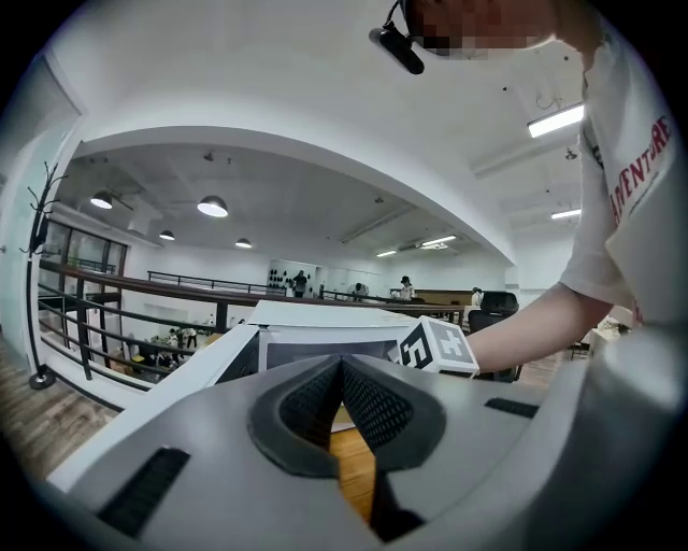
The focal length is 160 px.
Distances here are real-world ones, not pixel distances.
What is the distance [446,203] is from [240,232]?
5209 millimetres

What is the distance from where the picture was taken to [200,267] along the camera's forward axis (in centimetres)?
407.0

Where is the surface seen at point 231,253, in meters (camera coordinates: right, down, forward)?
(-3.489, -0.713, 4.516)

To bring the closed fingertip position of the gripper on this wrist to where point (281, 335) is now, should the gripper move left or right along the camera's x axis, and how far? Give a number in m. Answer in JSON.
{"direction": "left", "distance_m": 0.098}

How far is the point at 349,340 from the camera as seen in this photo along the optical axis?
267 millimetres

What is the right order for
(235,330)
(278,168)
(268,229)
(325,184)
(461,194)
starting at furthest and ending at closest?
1. (268,229)
2. (325,184)
3. (278,168)
4. (461,194)
5. (235,330)

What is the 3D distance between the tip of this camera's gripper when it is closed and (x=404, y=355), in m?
0.108

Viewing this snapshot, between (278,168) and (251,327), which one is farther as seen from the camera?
(278,168)

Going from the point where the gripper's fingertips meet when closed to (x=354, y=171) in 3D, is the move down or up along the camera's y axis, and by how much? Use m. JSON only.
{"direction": "up", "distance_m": 0.943}

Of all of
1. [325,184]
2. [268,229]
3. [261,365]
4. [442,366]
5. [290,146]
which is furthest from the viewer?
[268,229]

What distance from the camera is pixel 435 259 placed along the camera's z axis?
4798 millimetres

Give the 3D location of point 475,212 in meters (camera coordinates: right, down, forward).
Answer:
(2.054, -0.980, 1.995)

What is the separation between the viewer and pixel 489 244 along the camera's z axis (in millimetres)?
2241

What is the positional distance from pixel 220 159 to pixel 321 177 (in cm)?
193.4

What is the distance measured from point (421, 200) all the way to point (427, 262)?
3.971m

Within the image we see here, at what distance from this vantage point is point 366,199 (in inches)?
140.84

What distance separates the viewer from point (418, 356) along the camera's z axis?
0.506ft

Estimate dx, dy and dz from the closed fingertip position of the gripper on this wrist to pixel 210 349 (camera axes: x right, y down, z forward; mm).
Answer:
(-127, 13, 5)

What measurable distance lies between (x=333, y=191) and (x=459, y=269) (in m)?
4.226

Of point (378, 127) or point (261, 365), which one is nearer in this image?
point (261, 365)

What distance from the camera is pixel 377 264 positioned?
5561mm

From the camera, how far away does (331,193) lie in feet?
11.198

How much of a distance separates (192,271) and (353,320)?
19.321 feet

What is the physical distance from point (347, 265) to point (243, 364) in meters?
5.430

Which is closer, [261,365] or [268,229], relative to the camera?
[261,365]

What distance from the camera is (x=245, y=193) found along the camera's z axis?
10.670ft

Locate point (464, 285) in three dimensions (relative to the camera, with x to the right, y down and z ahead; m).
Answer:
(3.645, 0.290, 4.159)
